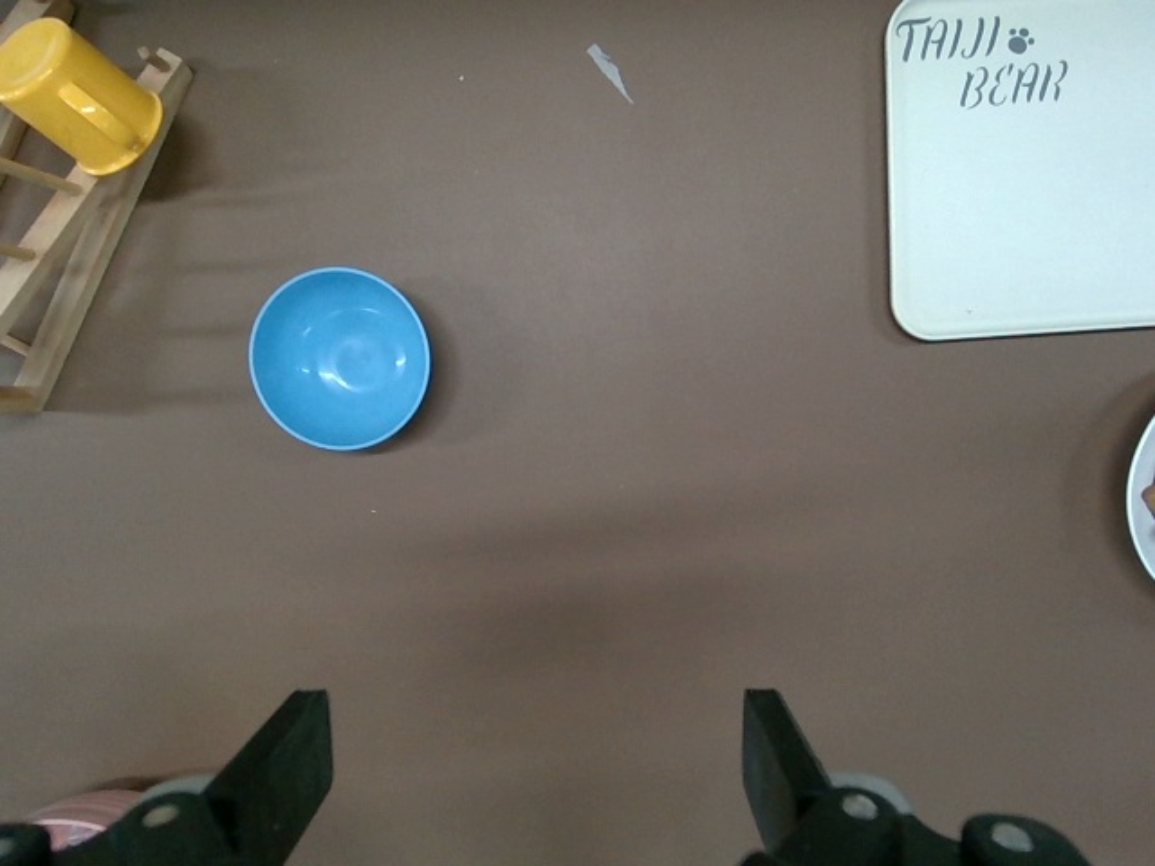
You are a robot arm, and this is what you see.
Input: If this photo were rotated 90 degrees counterclockwise, would the yellow cup end up nearer the bottom or top?
Output: bottom
Input: If you faced the camera, which of your ears, right or left, would be nearer to the yellow cup?
Output: right
